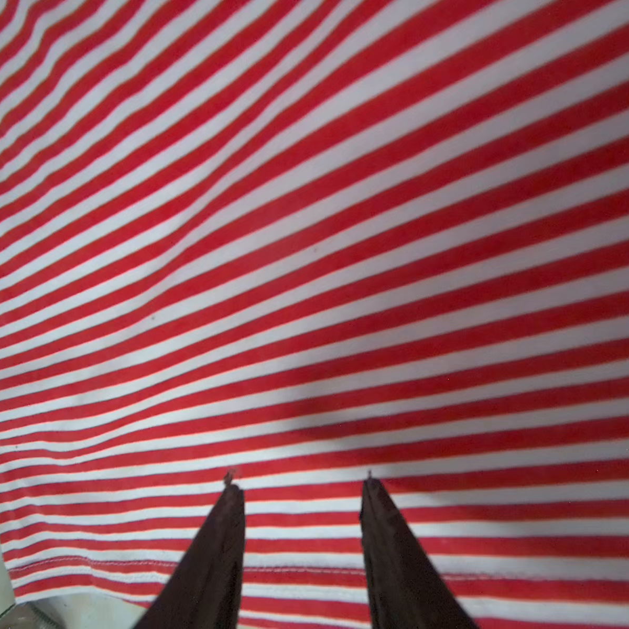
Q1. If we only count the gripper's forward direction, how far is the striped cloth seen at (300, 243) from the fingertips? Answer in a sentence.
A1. The axial distance from the jaws to the striped cloth seen at (300, 243) is 0.038 m.

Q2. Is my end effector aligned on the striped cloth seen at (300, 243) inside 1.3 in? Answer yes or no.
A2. No

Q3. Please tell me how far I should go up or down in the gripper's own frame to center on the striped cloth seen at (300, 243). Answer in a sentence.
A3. The up/down move of the end effector in its own frame that lines it up with the striped cloth seen at (300, 243) is 0.055 m up.

